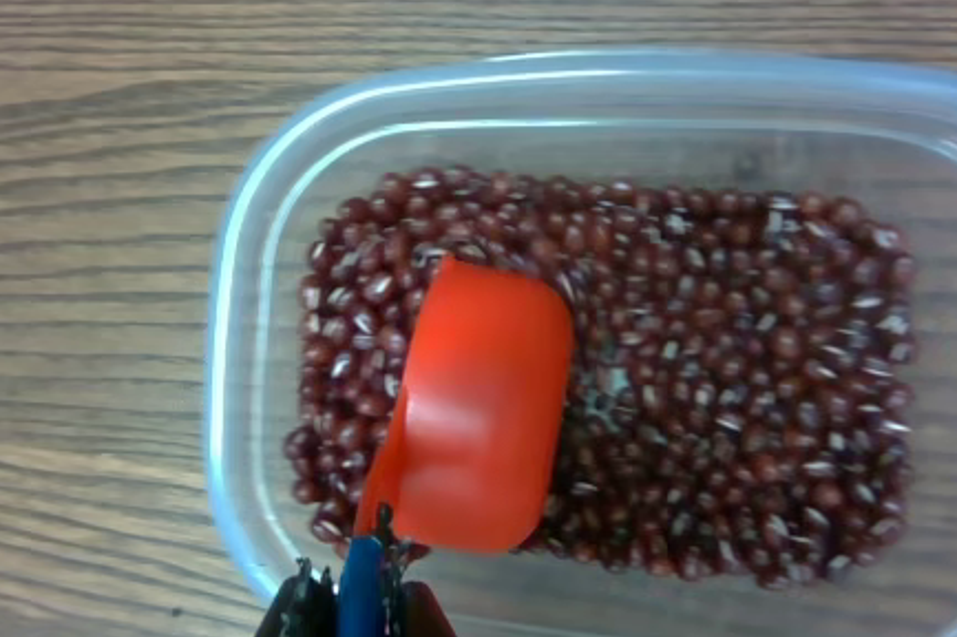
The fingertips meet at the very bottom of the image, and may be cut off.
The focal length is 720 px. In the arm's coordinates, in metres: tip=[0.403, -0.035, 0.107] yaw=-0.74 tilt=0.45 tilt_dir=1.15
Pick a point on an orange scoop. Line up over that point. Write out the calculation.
Orange scoop: at (460, 472)
Spot straight below the gripper: (415, 529)
Gap right in the image ≈ 0.009 m
Gap up in the image ≈ 0.011 m
Image right, in the arm's axes = (cos(yaw), sin(yaw)) = (cos(-0.74), sin(-0.74)) = (0.738, -0.674)
Image up, in the arm's axes = (-sin(yaw), cos(yaw)) = (0.674, 0.738)
Move = gap right · image right + gap up · image up = 0.009 · (0.738, -0.674) + 0.011 · (0.674, 0.738) = (0.014, 0.002) m
Target = tip + move = (0.403, -0.035) + (0.014, 0.002) = (0.417, -0.033) m
Length of the move = √(0.014² + 0.002²) = 0.014 m
Lined up already (within 0.02 m)? 0.014 < 0.02, so yes
